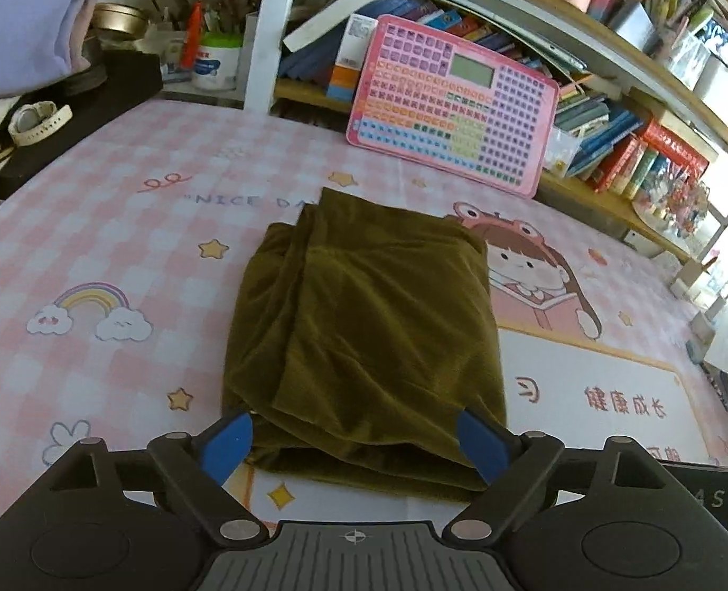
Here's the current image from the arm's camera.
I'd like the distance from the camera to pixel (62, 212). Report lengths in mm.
Approx. 294 mm

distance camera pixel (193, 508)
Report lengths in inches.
Approx. 2.4 in

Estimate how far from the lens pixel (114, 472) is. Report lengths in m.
Approx. 0.068 m

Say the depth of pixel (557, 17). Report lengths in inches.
Approx. 19.0 in

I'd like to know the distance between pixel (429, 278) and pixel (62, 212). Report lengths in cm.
Approx. 34.4 cm

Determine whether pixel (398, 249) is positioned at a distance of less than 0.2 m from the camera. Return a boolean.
False

